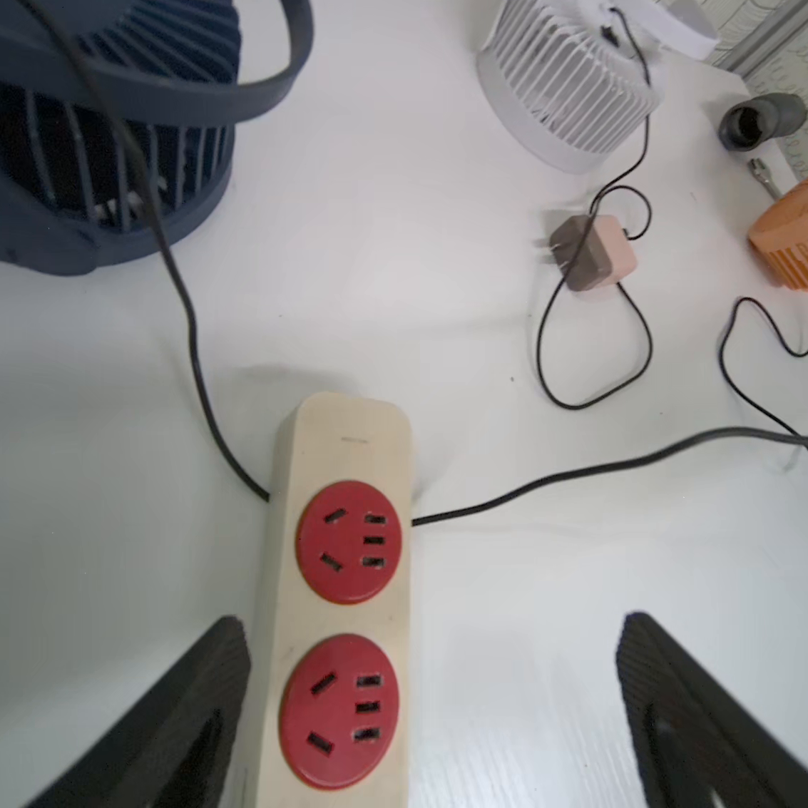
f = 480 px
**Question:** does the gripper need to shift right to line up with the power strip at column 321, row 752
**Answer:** no

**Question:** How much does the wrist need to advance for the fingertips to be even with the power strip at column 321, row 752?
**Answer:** That'd be 1.0 centimeters.

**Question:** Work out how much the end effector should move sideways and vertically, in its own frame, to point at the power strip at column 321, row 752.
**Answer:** Move the gripper 3.1 centimeters to the left and 5.9 centimeters down.

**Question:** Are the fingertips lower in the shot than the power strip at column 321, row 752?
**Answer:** No.

